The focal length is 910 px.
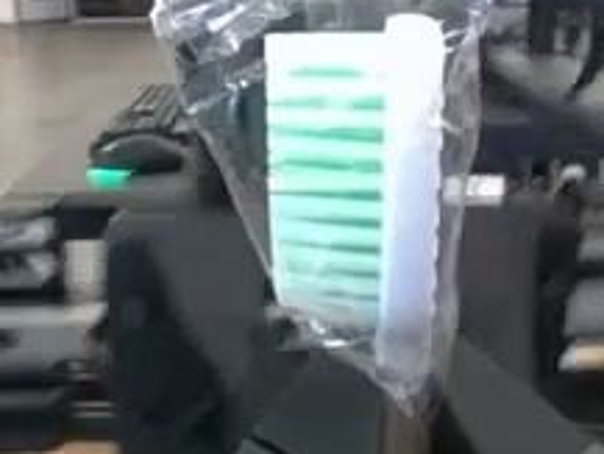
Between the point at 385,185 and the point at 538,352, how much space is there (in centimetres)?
10.9

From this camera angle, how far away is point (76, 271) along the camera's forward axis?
0.202 meters

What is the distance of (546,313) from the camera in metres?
0.194

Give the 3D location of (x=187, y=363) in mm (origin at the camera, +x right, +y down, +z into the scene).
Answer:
(-23, 27, 183)

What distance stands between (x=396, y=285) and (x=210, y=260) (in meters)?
0.091

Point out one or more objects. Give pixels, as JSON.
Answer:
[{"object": "clear plastic sleeve", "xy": [352, 165]}]

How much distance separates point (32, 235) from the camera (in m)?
0.196

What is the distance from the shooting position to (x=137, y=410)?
7.37 inches

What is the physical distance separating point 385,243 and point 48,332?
0.123m

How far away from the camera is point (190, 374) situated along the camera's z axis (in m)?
0.184

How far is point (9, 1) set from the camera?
468.0 centimetres

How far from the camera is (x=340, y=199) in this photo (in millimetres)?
94

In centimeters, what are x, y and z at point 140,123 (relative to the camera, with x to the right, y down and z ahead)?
(-19.7, -12.6, 110.2)

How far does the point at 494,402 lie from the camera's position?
83mm

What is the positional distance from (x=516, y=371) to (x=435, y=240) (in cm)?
9.2
